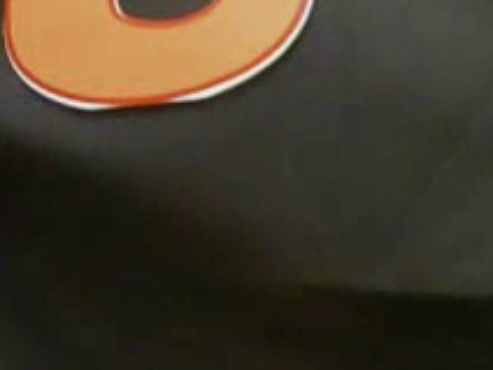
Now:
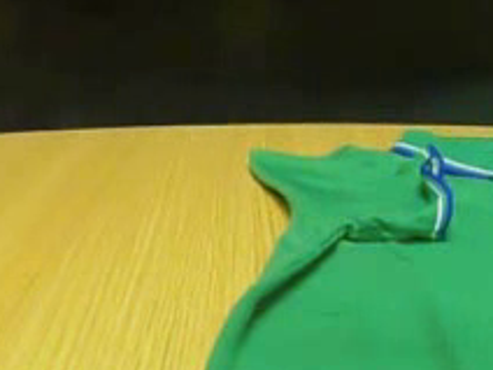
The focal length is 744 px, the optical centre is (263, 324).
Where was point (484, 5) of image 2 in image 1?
out of view
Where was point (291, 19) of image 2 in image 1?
out of view
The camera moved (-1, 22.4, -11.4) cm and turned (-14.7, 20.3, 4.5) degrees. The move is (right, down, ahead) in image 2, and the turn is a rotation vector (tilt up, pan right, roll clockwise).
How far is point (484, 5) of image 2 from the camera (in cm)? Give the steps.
In image 1: out of view, so can't triangulate
Depth by eye: about 60.8 cm
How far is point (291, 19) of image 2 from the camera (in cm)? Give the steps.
In image 1: out of view, so can't triangulate
Depth by eye: about 62.8 cm
